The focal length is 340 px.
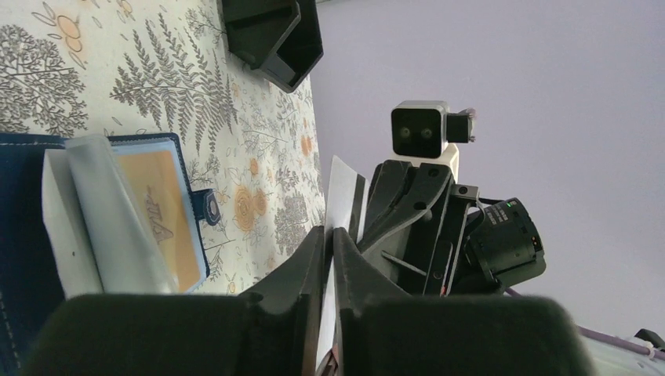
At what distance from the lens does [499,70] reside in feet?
2.262

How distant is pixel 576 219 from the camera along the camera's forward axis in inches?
25.89

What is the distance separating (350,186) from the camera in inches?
6.32

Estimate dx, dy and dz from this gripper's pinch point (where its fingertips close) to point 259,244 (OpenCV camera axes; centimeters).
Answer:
(-7.5, 3.6, 19.9)

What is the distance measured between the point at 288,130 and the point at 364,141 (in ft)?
0.872

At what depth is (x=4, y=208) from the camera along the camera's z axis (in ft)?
0.394

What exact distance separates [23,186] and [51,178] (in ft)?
0.118

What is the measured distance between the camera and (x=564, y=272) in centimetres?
66.0

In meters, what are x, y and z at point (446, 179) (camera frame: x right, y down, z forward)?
(0.077, -0.008, 0.231)

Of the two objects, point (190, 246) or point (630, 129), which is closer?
point (190, 246)

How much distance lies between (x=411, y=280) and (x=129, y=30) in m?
0.234

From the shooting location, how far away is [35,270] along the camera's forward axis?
0.128m

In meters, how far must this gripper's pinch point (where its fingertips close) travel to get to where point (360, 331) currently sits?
0.106

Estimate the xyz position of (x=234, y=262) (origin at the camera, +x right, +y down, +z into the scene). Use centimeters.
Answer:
(-8.7, 6.1, 29.2)

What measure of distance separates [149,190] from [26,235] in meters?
0.062

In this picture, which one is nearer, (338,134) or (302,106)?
(302,106)

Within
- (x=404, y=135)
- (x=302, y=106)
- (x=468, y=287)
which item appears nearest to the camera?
(x=404, y=135)

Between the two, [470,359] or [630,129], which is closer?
[470,359]

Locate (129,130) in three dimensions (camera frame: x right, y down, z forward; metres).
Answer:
(-0.118, -0.035, 0.193)

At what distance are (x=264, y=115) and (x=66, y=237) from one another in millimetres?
332

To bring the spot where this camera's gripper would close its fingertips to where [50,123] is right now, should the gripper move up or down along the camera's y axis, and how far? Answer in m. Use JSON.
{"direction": "up", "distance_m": 0.049}

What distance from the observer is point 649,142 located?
639mm

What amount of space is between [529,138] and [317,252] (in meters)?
0.700

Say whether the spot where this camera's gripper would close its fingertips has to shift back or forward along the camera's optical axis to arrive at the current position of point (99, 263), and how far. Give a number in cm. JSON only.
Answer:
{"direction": "back", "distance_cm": 3.3}

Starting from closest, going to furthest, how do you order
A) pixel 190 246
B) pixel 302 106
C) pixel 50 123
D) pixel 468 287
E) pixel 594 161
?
pixel 50 123 → pixel 190 246 → pixel 468 287 → pixel 302 106 → pixel 594 161

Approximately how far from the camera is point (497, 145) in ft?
2.247

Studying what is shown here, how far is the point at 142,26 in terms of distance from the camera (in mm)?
214
